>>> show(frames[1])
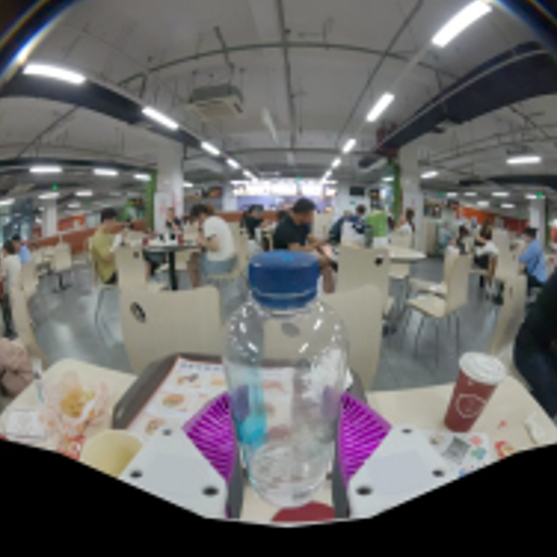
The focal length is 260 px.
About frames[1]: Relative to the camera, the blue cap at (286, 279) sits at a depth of 0.09 meters.
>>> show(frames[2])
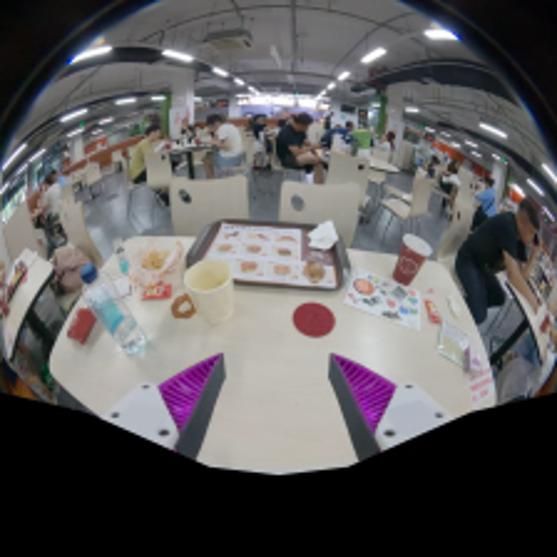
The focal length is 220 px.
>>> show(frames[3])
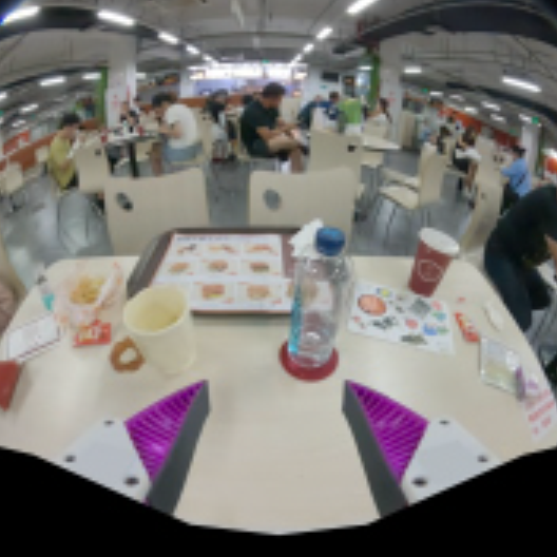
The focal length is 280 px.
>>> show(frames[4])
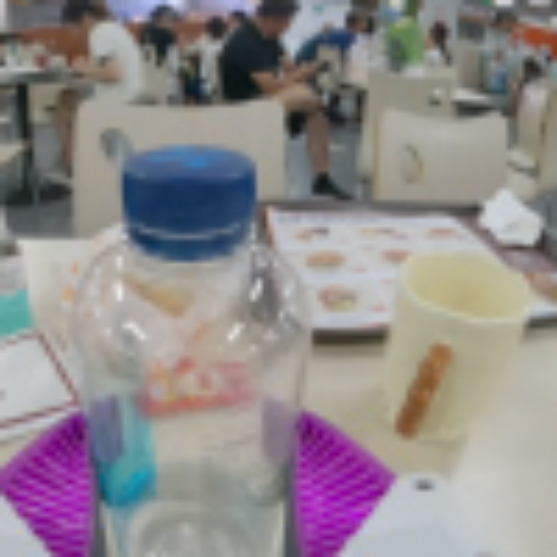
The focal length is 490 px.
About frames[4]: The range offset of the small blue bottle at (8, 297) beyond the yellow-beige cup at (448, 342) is 0.08 meters.
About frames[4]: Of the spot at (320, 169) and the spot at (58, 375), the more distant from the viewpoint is the spot at (320, 169).
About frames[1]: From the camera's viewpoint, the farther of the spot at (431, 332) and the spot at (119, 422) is the spot at (431, 332).
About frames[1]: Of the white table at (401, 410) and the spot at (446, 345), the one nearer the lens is the white table at (401, 410).
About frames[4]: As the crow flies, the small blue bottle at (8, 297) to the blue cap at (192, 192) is 0.32 meters.
